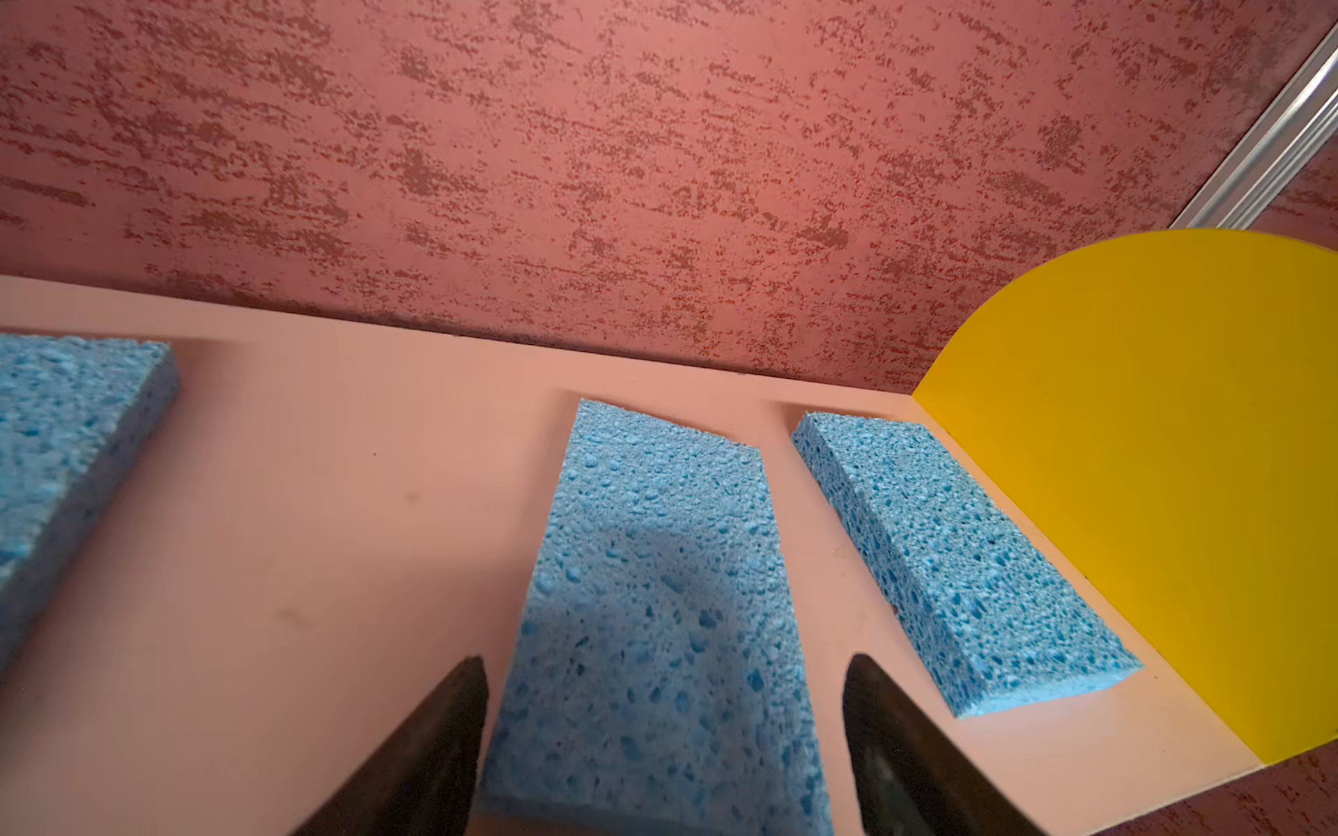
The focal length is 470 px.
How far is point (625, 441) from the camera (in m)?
0.170
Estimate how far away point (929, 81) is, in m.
0.309
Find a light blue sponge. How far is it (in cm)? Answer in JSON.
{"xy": [652, 733], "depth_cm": 9.8}
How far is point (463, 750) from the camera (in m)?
0.084
